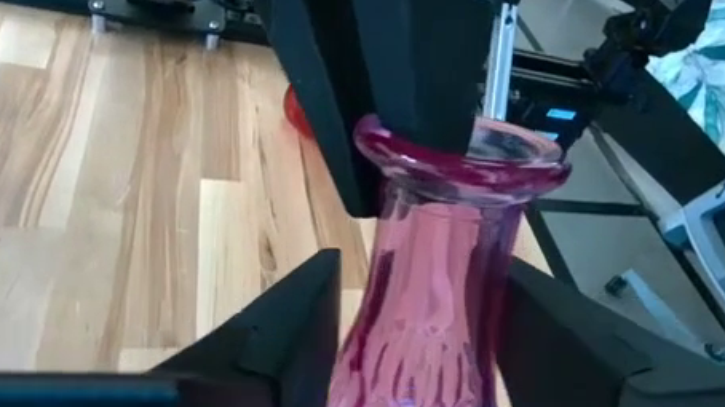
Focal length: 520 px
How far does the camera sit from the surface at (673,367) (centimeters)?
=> 6.0 cm
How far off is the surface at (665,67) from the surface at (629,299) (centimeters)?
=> 123.4 cm
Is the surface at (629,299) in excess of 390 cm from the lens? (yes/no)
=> No
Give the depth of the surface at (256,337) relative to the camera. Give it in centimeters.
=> 6.7 cm
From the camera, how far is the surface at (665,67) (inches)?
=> 90.1 in
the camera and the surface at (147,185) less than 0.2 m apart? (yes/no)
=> No
